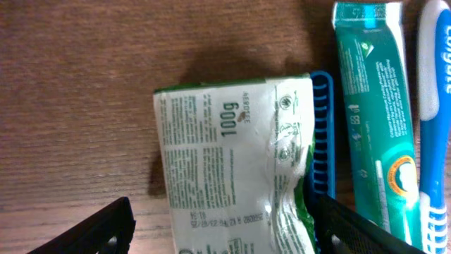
How far must the fingertips go to be at the green packet at x=237, y=125? Measure in centimetres.
Answer:
It measures 4.0 centimeters.
Aligning with the teal toothpaste tube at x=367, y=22. Lateral correction? Vertical correction? Measure in centimetres.
Answer:
Shift it 5.8 centimeters to the right and 7.0 centimeters up.
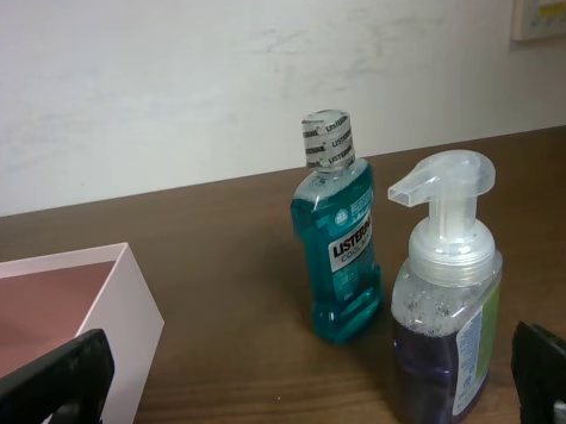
How far must the fingertips go to be at the mouthwash bottle at x=330, y=209? Measure in centimetres.
Answer:
It measures 16.2 centimeters.
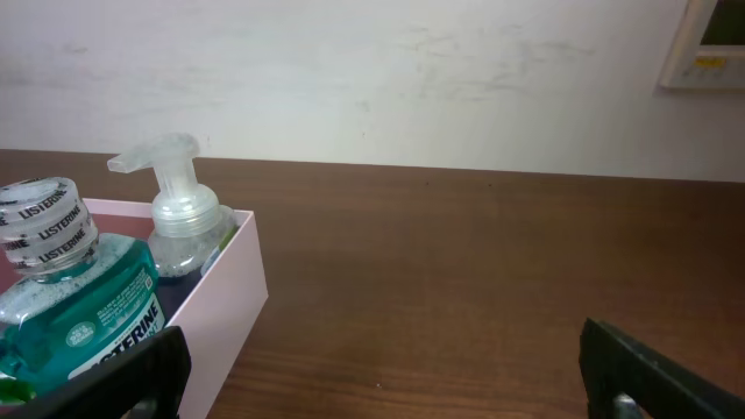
How far must the fingertips go to be at the teal mouthwash bottle at x=82, y=310? Measure in centimetres.
Answer:
It measures 14.8 centimeters.
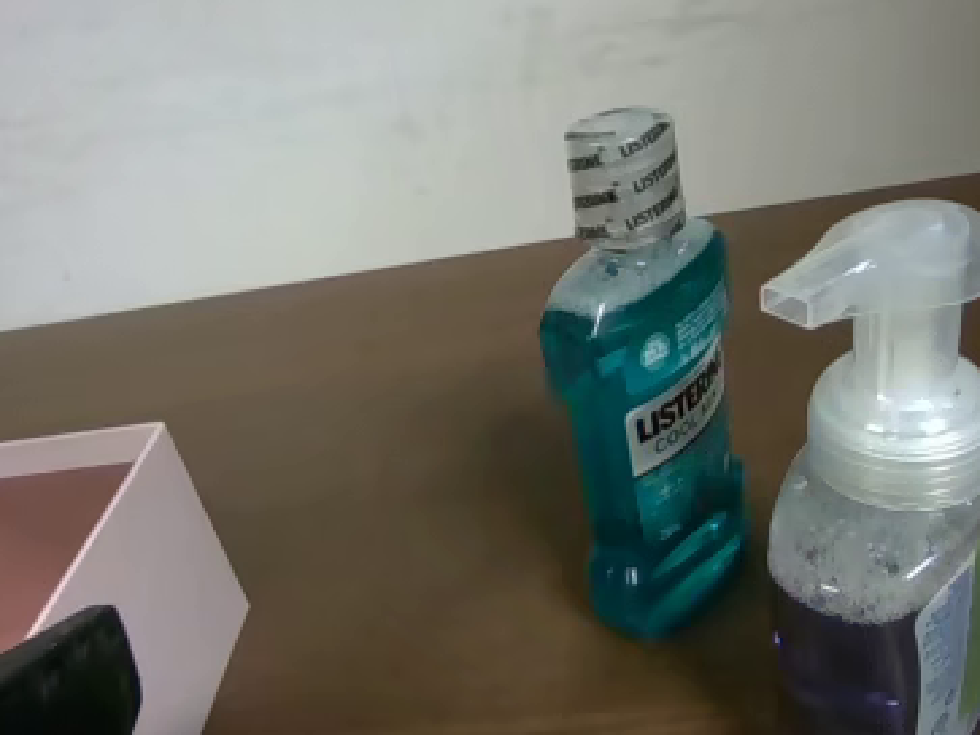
How far must the fingertips go to be at the mouthwash bottle at x=630, y=331? Measure in centimetres.
Answer:
It measures 16.2 centimeters.
